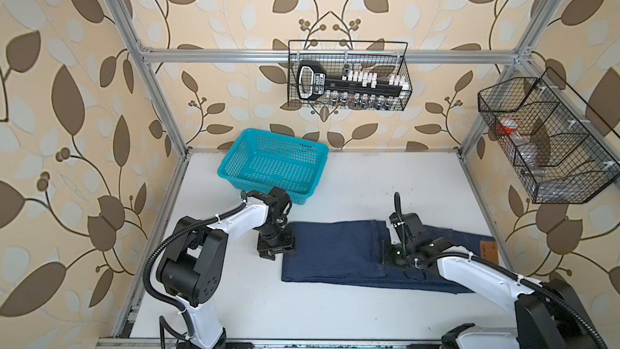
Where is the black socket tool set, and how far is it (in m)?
(348, 88), 0.860 m
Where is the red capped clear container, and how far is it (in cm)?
(508, 126), 82.3 cm
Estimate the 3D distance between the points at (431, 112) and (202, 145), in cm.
93.5
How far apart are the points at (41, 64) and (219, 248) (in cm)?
54.2
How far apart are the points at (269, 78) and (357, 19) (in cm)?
33.7
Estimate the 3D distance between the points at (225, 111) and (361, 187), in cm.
59.1
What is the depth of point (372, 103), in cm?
90.4
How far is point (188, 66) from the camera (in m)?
0.98
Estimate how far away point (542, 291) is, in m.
0.47
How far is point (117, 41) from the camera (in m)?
0.88
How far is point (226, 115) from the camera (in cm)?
112.7
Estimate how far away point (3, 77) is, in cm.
53.6
